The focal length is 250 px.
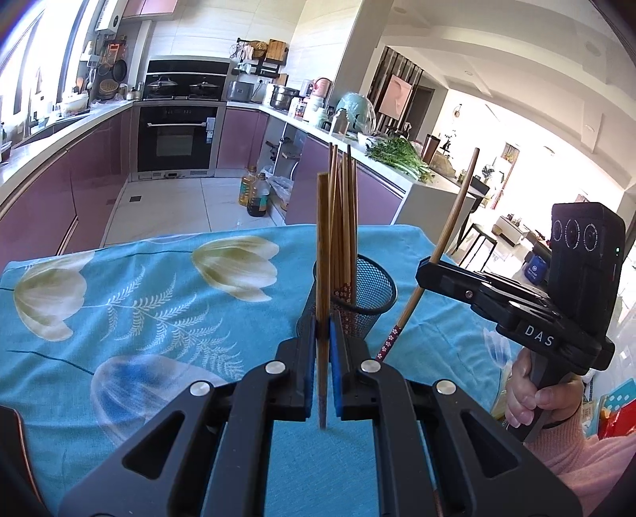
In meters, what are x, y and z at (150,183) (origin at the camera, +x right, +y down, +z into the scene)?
(-1.580, -0.677, 1.799)

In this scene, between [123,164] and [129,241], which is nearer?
[129,241]

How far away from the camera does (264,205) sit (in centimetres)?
183.1

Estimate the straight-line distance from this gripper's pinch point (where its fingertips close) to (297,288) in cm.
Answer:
20.9

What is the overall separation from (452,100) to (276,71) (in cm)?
351.7

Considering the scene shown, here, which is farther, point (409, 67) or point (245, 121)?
point (409, 67)

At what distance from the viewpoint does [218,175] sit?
222.5cm

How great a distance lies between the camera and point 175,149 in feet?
5.971

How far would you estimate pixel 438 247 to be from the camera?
6.10 inches

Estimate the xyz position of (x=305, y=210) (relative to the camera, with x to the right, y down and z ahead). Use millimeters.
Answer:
(-90, -278, 1440)

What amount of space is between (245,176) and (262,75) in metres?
1.425

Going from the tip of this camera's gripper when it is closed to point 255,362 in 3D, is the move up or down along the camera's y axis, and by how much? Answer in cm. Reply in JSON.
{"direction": "down", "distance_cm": 7.5}

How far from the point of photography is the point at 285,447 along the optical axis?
0.548 ft

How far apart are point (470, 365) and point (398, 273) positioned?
0.700 feet

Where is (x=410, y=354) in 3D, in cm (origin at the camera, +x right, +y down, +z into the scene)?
(11.9, 13.1, 29.4)

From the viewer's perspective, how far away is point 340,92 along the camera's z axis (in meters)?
1.581

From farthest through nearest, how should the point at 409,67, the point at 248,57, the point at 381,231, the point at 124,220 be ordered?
the point at 409,67 → the point at 248,57 → the point at 124,220 → the point at 381,231

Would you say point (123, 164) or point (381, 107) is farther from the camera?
point (381, 107)

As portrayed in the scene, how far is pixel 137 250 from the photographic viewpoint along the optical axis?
0.267 meters

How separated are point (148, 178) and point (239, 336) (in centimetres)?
237.0

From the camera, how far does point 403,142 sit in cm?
90.5

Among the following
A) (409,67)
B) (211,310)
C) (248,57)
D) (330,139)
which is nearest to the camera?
(211,310)

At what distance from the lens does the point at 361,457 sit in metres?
0.172

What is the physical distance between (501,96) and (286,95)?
373.9cm

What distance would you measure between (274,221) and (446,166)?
1.742 meters

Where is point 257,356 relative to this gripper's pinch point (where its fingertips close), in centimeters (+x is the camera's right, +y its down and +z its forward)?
(-6.6, 7.0, 10.8)

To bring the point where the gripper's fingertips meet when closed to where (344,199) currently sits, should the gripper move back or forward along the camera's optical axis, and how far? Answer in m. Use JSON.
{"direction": "forward", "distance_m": 0.121}
